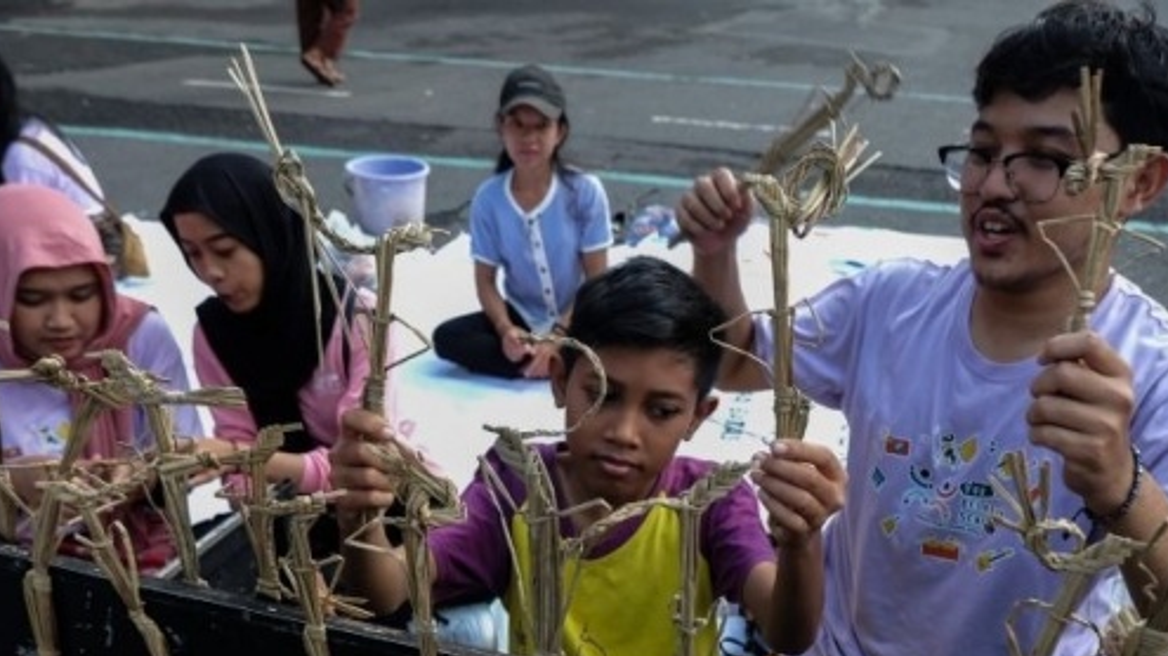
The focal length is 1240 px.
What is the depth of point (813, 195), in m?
1.07
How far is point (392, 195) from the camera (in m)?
4.57
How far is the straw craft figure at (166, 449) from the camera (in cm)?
106.4
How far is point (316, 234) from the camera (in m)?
1.03
